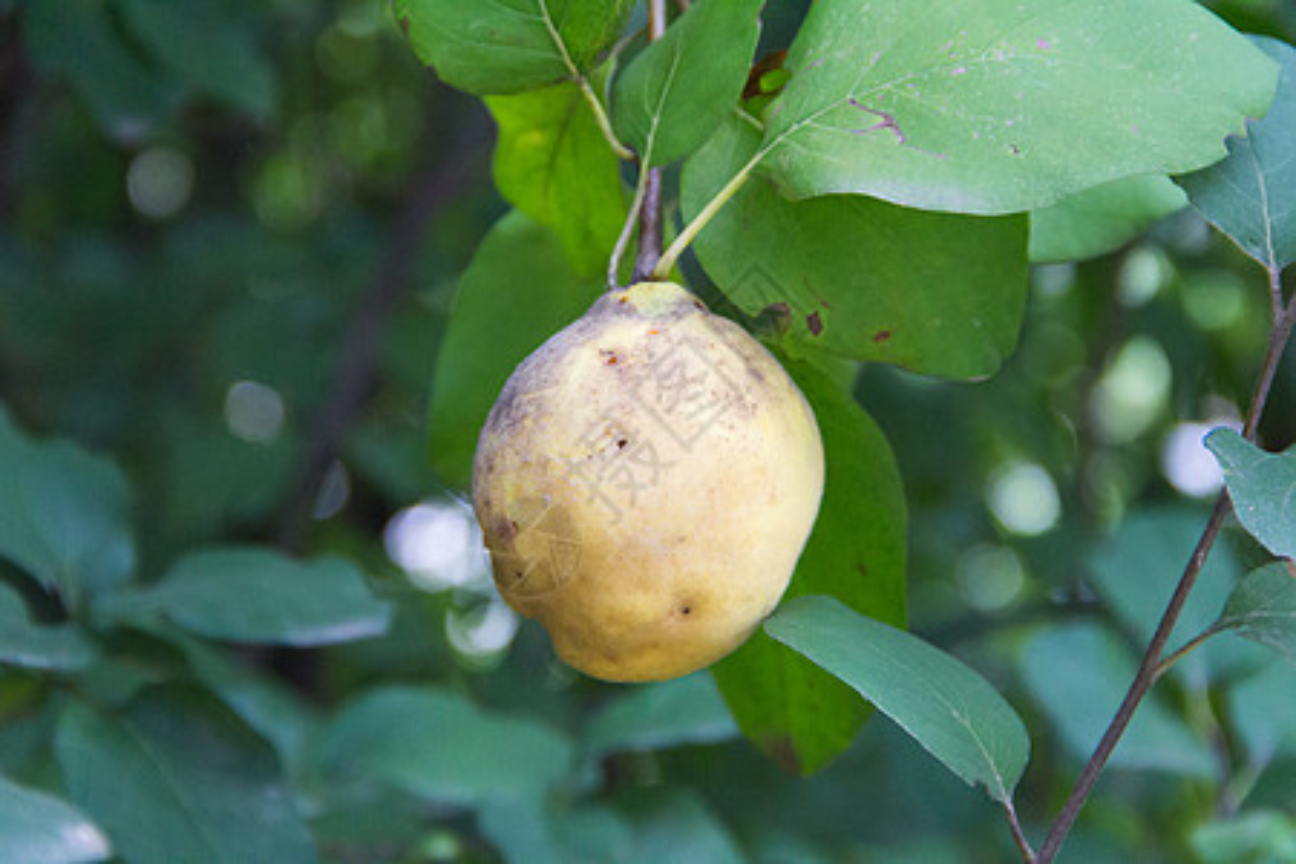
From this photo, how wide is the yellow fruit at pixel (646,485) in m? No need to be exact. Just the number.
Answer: 0.07
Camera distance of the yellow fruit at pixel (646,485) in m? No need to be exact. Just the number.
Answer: 0.39
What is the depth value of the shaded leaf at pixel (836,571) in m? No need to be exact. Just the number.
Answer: 0.47
